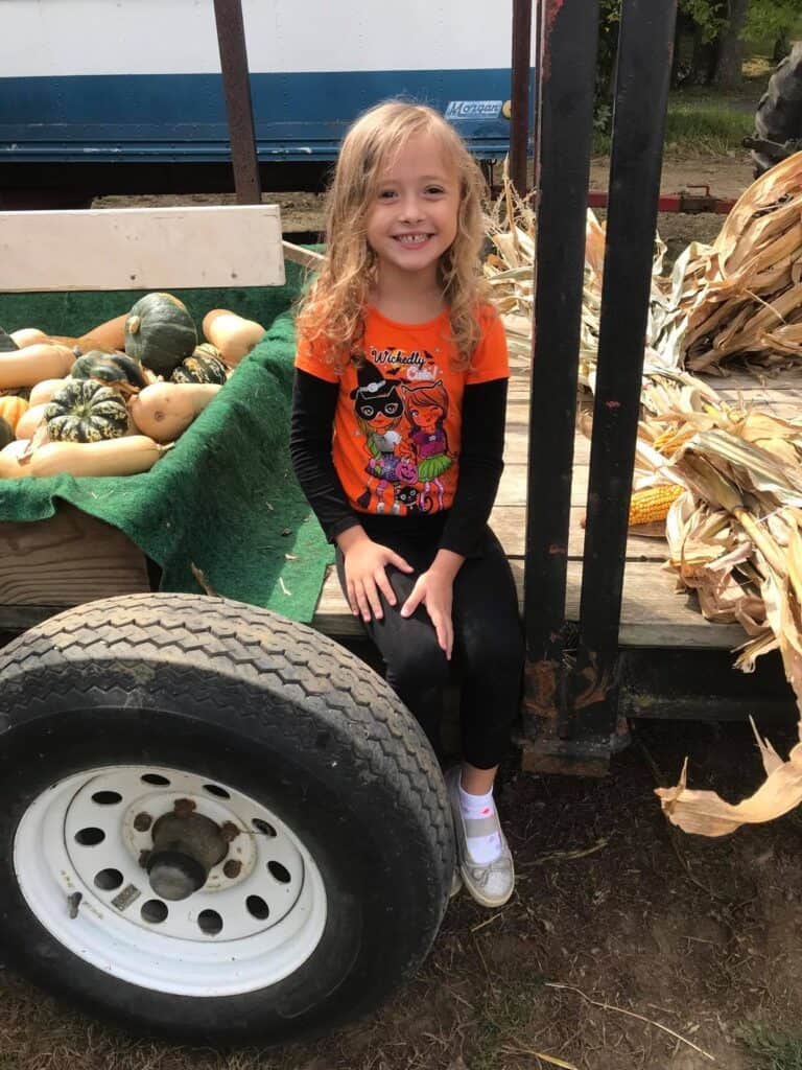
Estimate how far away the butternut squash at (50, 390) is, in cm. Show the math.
Edges: (29, 395), (68, 382)
Real size ~ 12.1 cm
Size in pixels = sqrt((68 - 29)**2 + (395 - 382)**2) = 41 px
Focal length ~ 940 px
Depth = focal length * real size / size in pixels = 940 * 12.1 / 41 = 277.4 cm
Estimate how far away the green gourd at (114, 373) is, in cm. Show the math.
Edges: (72, 366), (148, 382)
Real size ~ 22.6 cm
Size in pixels = sqrt((148 - 72)**2 + (382 - 366)**2) = 78 px
Depth = focal length * real size / size in pixels = 940 * 22.6 / 78 = 272.4 cm
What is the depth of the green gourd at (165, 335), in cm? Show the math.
Edges: (163, 292), (163, 378)
Real size ~ 27.1 cm
Size in pixels = 378 - 292 = 86 px
Depth = focal length * real size / size in pixels = 940 * 27.1 / 86 = 296.2 cm
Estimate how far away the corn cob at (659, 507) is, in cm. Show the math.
Edges: (631, 499), (683, 490)
Real size ~ 12.9 cm
Size in pixels = sqrt((683 - 631)**2 + (499 - 490)**2) = 53 px
Depth = focal length * real size / size in pixels = 940 * 12.9 / 53 = 228.8 cm
